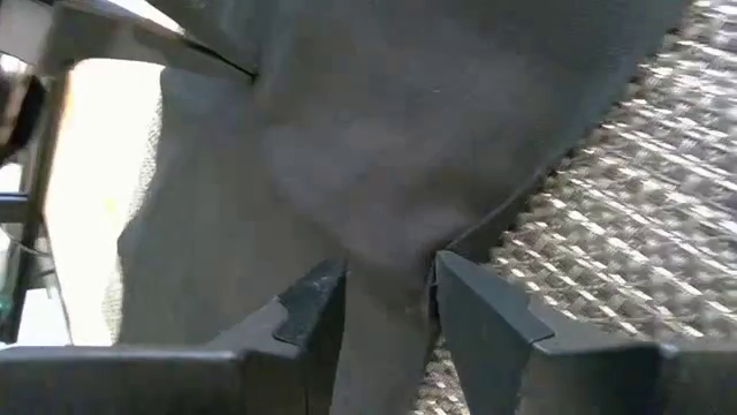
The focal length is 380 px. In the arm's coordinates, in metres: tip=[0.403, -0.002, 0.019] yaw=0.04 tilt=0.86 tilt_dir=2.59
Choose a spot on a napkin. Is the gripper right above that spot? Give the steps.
Napkin: at (386, 271)
Spot straight below the gripper: (432, 269)
Offset right in the picture ≈ -0.018 m
Offset up in the picture ≈ -0.002 m
Picture right, in the arm's axes = (cos(yaw), sin(yaw)) = (cos(0.04), sin(0.04)) = (0.999, 0.040)
Picture up, in the arm's axes = (-sin(yaw), cos(yaw)) = (-0.040, 0.999)
Move = offset right × picture right + offset up × picture up = -0.018 × (0.999, 0.040) + (-0.002) × (-0.040, 0.999) = (-0.018, -0.003) m
Target = tip + move = (0.403, -0.002) + (-0.018, -0.003) = (0.385, -0.005) m
Length of the move = √((-0.018)² + (-0.003)²) = 0.018 m
Lined up (within 0.02 m)? 0.018 < 0.02, so yes
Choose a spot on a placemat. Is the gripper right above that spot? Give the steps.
Placemat: at (623, 231)
Spot straight below the gripper: (432, 269)
Offset right in the picture ≈ 0.051 m
Offset up in the picture ≈ 0.011 m
Picture right, in the arm's axes = (cos(yaw), sin(yaw)) = (cos(0.04), sin(0.04)) = (0.999, 0.040)
Picture up, in the arm's axes = (-sin(yaw), cos(yaw)) = (-0.040, 0.999)
Move = offset right × picture right + offset up × picture up = 0.051 × (0.999, 0.040) + 0.011 × (-0.040, 0.999) = (0.051, 0.013) m
Target = tip + move = (0.403, -0.002) + (0.051, 0.013) = (0.454, 0.011) m
Length of the move = √(0.051² + 0.013²) = 0.053 m
Lined up (within 0.02 m)? 0.053 ≥ 0.02, so no
